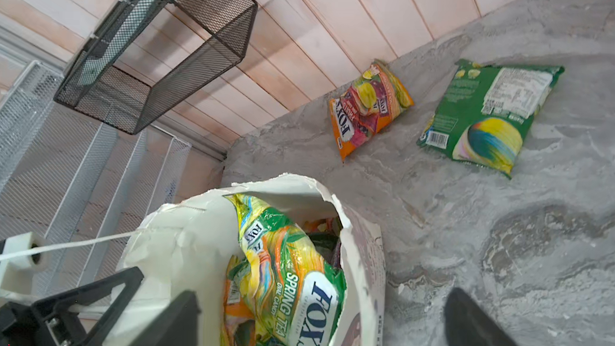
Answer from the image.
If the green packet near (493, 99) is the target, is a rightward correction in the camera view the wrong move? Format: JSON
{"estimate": "no"}
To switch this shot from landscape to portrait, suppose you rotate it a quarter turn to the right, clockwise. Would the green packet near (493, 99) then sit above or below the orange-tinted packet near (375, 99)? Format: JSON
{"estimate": "below"}
